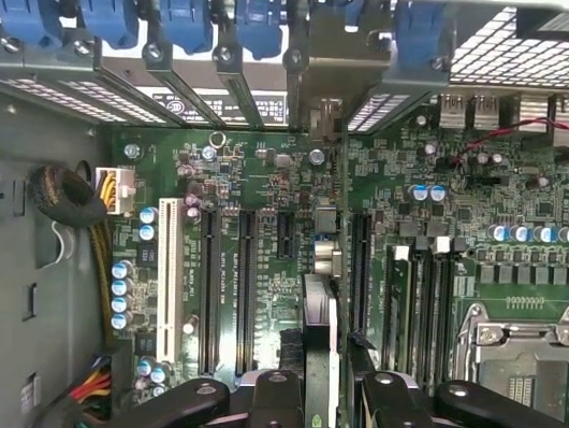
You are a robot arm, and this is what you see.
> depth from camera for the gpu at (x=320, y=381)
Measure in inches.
approx. 5.0 inches
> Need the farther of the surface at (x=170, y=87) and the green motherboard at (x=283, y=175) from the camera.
the green motherboard at (x=283, y=175)
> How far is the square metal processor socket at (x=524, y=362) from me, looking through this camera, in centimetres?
approx. 23.0 centimetres
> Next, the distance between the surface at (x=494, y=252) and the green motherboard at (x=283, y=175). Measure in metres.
approx. 0.125 metres
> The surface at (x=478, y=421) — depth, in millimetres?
approx. 89 millimetres
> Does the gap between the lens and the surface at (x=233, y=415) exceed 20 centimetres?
no
